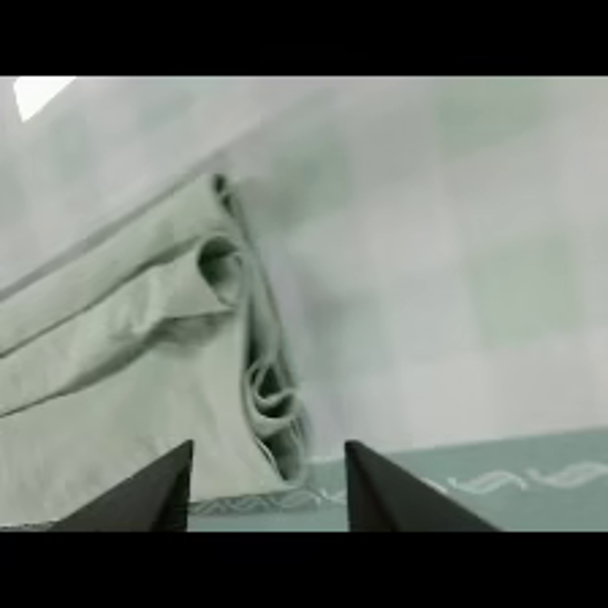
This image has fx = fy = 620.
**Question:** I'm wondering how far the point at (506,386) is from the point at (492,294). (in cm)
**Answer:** Around 4 centimetres

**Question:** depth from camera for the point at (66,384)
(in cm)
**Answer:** Around 44 centimetres

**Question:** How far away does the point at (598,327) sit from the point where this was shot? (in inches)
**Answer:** Around 9 inches

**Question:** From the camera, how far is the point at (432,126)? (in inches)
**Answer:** Around 10 inches

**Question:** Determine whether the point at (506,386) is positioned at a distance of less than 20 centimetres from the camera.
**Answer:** No

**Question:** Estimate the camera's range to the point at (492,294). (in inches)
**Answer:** Around 10 inches

